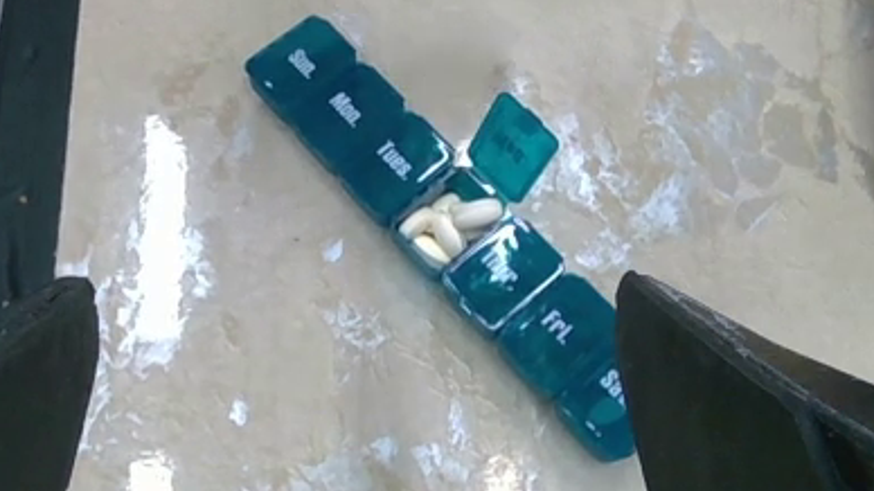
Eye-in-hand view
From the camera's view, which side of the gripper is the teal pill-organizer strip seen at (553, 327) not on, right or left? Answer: left
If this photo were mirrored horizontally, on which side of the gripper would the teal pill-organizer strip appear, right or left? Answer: left
